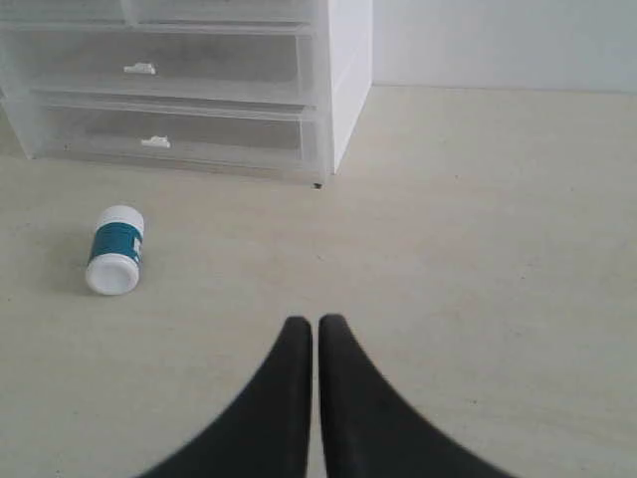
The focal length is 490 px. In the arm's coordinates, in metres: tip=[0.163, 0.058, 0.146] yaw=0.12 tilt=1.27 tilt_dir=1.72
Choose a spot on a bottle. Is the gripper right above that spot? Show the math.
Bottle: at (115, 250)
Going straight down, the gripper lands: below the picture
Error right in the picture ≈ -0.153 m
Error up in the picture ≈ 0.196 m
Picture right, in the arm's axes = (cos(yaw), sin(yaw)) = (cos(0.12), sin(0.12)) = (0.993, 0.120)
Picture up, in the arm's axes = (-sin(yaw), cos(yaw)) = (-0.120, 0.993)
Move = error right × picture right + error up × picture up = -0.153 × (0.993, 0.120) + 0.196 × (-0.120, 0.993) = (-0.175, 0.176) m
New position = tip + move = (0.163, 0.058) + (-0.175, 0.176) = (-0.012, 0.234) m
Distance to move = √((-0.175)² + 0.176²) = 0.248 m
Lined up (within 0.02 m)? 0.248 ≥ 0.02, so no
